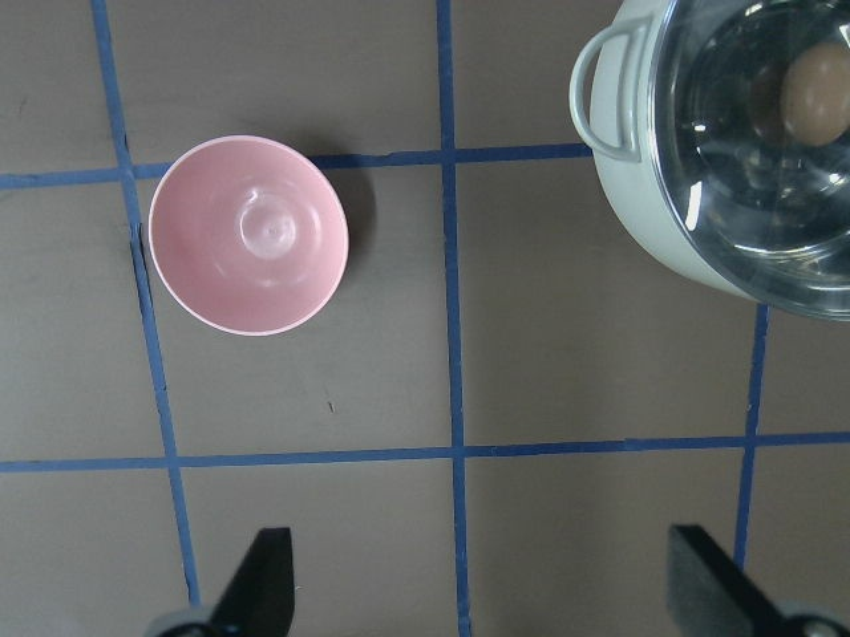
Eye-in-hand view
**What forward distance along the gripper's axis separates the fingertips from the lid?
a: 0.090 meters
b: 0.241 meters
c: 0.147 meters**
b: 0.241 meters

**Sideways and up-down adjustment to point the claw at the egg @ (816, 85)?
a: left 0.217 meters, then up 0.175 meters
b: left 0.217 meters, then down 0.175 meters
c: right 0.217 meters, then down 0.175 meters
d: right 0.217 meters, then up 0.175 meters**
d: right 0.217 meters, then up 0.175 meters

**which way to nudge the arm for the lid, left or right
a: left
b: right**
b: right

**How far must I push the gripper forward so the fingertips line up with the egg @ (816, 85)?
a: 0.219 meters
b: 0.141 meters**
a: 0.219 meters

